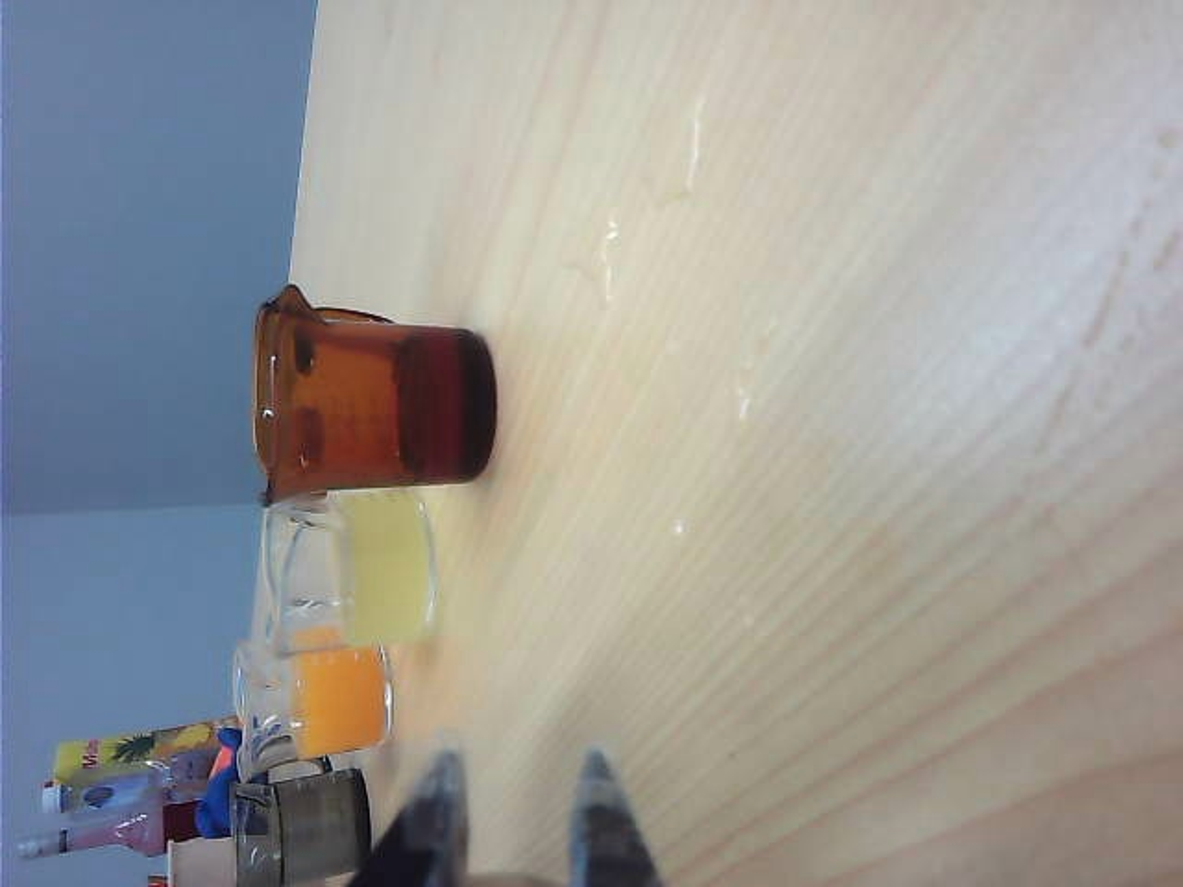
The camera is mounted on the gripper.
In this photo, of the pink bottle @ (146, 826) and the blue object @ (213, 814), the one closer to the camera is the blue object.
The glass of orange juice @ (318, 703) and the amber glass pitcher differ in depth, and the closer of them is the amber glass pitcher.
